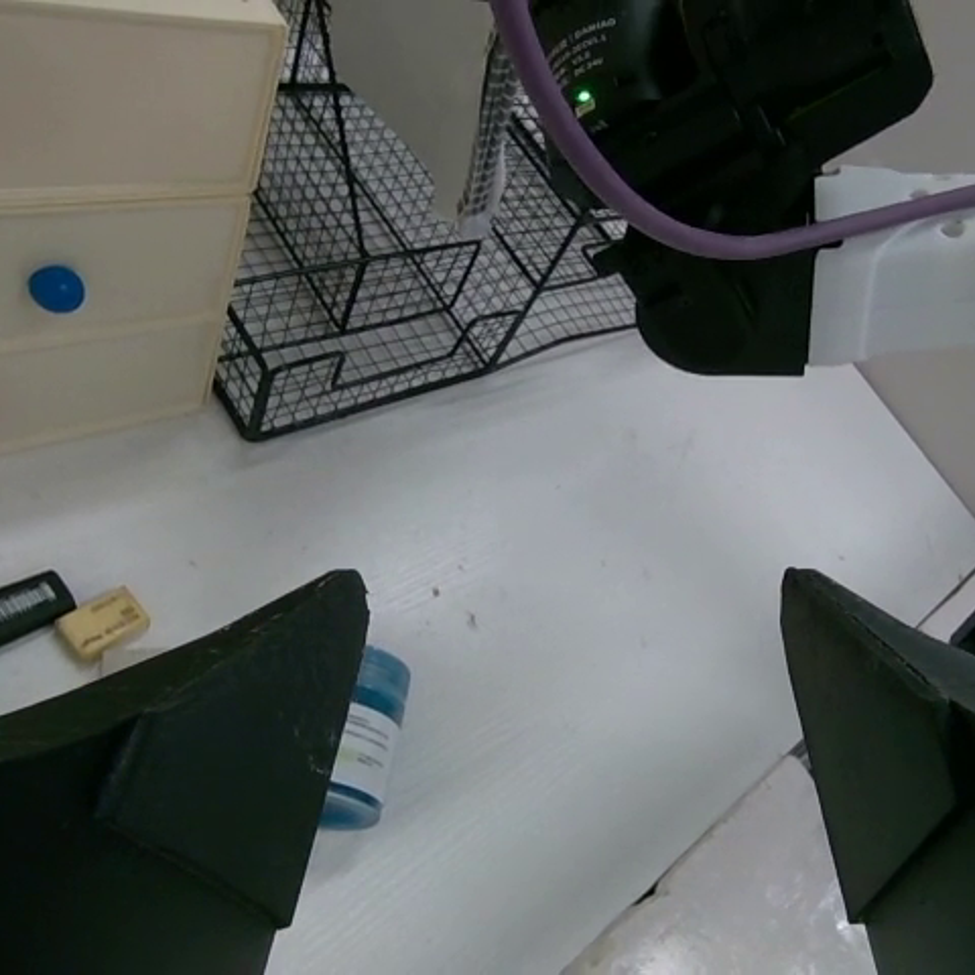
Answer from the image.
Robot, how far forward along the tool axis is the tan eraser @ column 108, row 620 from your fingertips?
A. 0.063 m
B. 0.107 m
B
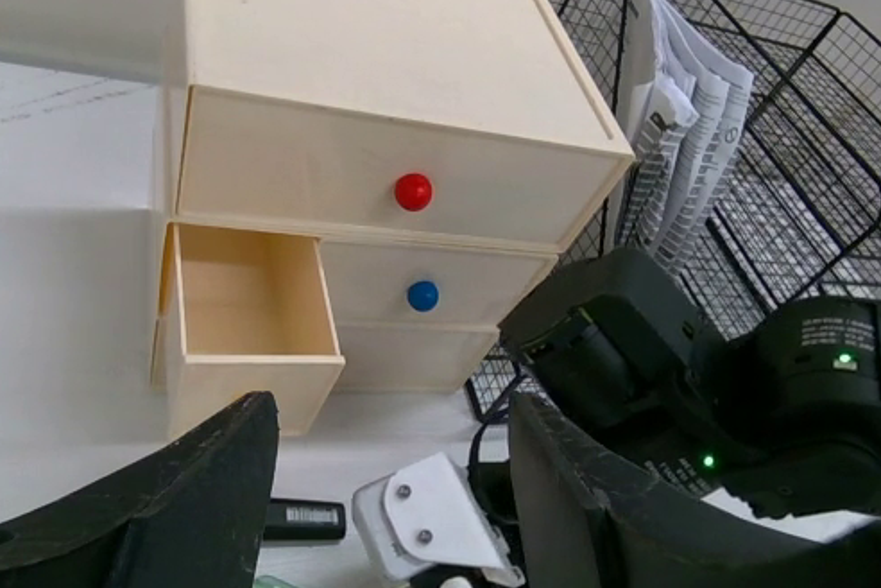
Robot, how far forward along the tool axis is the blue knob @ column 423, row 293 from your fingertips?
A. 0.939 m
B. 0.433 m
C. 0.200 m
C
